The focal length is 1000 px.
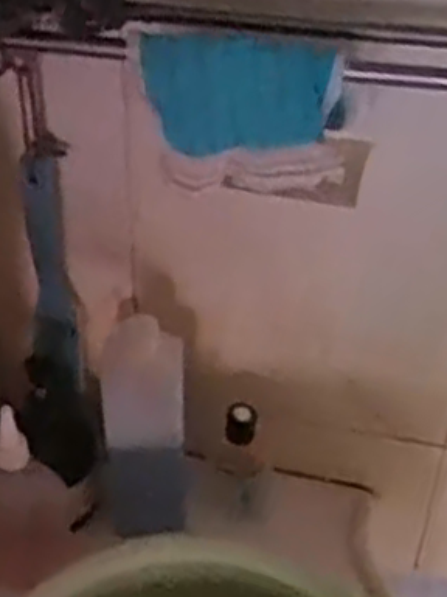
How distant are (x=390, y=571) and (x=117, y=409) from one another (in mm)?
320

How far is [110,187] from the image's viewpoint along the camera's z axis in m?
0.701

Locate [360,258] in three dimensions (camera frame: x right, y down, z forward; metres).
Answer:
(0.093, -0.027, 0.692)

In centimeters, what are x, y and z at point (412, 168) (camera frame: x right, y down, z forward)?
(11.0, -7.6, 60.2)

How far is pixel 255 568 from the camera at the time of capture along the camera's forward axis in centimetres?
62.6

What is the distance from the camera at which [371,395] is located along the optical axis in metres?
0.786

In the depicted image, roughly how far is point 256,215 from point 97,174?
0.377 feet

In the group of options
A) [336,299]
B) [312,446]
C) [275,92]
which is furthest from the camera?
[312,446]

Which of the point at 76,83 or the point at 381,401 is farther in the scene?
the point at 381,401

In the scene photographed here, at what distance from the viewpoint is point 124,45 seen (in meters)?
0.540

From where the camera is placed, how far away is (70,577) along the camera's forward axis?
635mm

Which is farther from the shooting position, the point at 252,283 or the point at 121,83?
the point at 252,283

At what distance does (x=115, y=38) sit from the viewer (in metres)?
0.538

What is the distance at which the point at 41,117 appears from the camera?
66.8 centimetres

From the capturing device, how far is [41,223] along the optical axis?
72.1 cm

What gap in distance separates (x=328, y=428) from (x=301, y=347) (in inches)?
3.32

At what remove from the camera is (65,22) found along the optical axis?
0.534m

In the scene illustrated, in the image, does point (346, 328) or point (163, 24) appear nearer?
point (163, 24)

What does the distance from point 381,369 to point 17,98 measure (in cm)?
33.4

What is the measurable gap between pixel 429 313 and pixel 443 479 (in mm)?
174

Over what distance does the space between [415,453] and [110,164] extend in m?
0.340

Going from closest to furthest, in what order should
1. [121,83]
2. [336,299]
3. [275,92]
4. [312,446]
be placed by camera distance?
[275,92] → [121,83] → [336,299] → [312,446]

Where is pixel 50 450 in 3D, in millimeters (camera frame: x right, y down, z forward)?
(-132, 115, 747)
